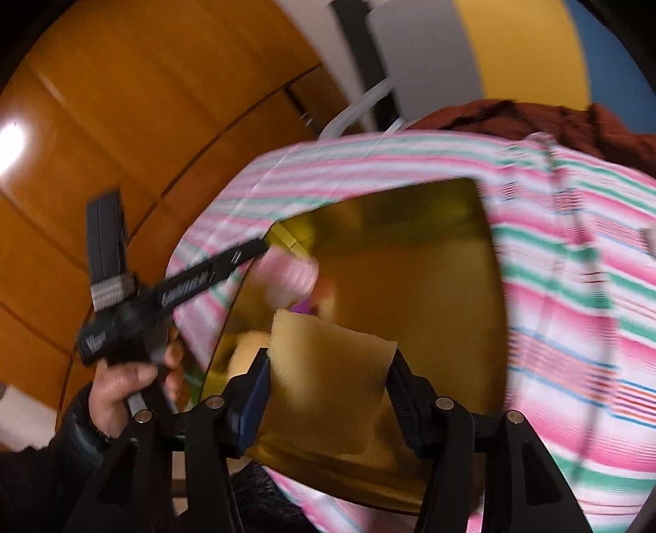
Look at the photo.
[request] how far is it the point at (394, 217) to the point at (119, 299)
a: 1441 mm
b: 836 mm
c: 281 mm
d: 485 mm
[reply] c: 281 mm
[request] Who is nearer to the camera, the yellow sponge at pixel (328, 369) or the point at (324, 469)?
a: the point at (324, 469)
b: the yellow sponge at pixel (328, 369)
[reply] b: the yellow sponge at pixel (328, 369)
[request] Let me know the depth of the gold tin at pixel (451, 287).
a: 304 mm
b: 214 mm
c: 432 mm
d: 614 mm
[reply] b: 214 mm
